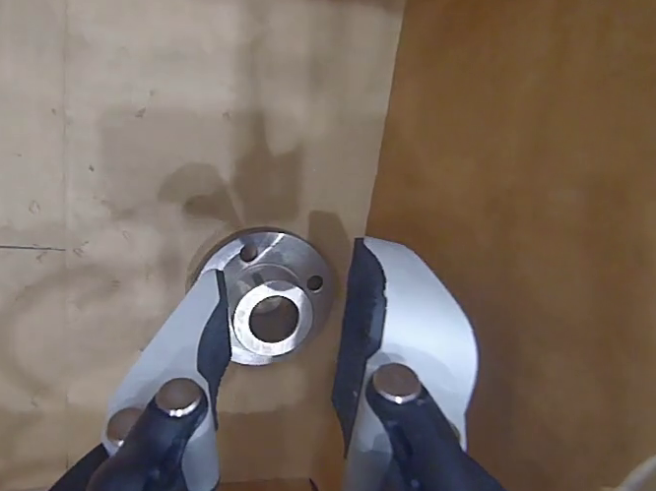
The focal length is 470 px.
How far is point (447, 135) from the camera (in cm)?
14.5
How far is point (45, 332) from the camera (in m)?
0.175
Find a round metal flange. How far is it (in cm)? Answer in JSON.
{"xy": [278, 282], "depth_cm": 18.1}
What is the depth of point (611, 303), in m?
0.090
